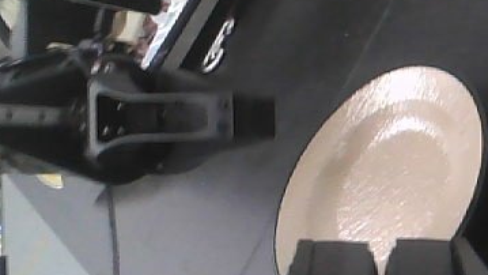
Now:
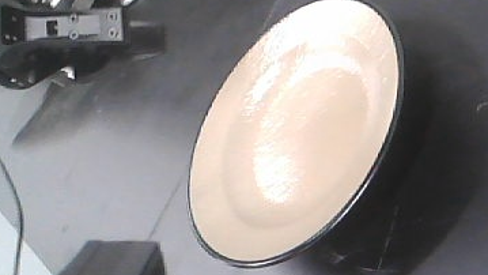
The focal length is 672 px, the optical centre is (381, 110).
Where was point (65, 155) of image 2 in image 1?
[146, 214]
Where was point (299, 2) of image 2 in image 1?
[380, 69]
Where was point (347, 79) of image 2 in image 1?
[430, 143]
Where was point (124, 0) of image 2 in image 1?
[205, 68]
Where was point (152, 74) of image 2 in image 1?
hidden
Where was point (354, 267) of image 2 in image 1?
out of view
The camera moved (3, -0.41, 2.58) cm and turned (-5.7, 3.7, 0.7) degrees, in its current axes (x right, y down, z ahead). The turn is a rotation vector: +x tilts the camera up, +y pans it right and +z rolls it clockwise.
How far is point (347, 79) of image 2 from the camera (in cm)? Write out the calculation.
Match in image 1: (430, 143)
Lens distortion: small
With the camera's turn undone = (430, 143) rotated by (5.7, -3.7, -0.7) degrees = (386, 76)
Disparity in x = 386 - 347 = 39 px
Pixels from centre = 386 - 381 = 5 px
Depth = (focal length * move right - pixels from centre * move ahead) / disparity = (672 * 3 - 5 * 2.58) / 39 = (2016 - 12.9) / 39 = 2003.1 / 39 = 51.4 cm
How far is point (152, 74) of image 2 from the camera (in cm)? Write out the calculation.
Match in image 1: hidden, so can't triangulate
Estimated depth: about 78.5 cm
